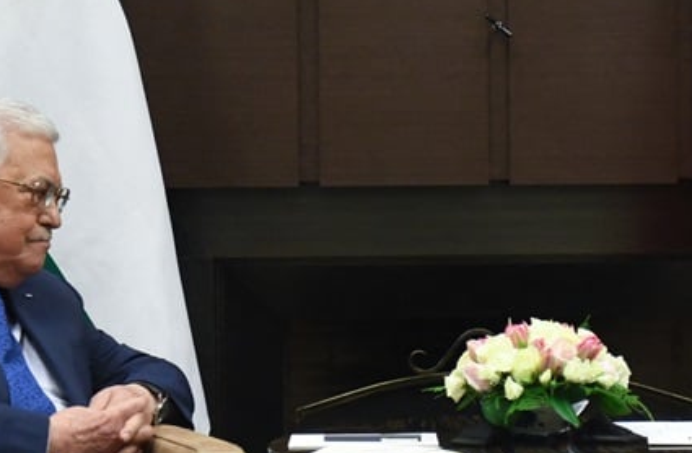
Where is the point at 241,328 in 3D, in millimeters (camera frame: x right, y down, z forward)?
(-247, 242, 4317)

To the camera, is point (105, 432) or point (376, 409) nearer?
point (105, 432)

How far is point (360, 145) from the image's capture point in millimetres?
4113

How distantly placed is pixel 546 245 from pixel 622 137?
1.02 ft

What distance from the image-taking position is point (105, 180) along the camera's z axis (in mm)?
3751

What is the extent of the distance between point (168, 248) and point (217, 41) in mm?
593

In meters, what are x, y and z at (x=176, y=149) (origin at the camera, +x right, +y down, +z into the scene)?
(-0.38, -0.18, 4.13)

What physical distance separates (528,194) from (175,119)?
32.7 inches

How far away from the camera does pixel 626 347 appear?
4.44m

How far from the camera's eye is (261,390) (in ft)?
14.3

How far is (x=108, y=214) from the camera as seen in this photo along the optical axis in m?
3.75

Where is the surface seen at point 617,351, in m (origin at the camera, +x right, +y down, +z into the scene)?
(0.68, 0.31, 4.44)

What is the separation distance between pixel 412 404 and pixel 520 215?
52 cm

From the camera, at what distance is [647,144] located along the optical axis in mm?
4084

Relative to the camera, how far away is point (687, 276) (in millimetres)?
4261

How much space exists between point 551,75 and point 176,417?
1.33m

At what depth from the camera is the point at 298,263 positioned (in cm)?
429

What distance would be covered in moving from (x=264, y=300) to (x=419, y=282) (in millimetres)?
375

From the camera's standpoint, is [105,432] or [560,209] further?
[560,209]

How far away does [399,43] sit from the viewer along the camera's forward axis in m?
4.10

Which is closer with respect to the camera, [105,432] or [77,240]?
[105,432]
